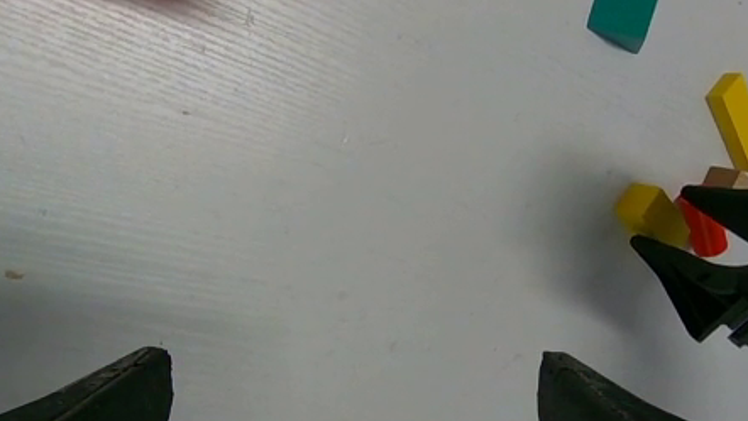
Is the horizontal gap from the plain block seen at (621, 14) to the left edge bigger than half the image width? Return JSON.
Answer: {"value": "yes"}
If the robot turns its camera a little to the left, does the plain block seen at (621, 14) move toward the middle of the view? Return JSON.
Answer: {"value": "no"}
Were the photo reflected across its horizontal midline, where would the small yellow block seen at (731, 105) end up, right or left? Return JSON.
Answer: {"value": "right"}
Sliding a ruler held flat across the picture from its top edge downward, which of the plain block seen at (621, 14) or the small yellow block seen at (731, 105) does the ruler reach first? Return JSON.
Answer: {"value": "the plain block"}
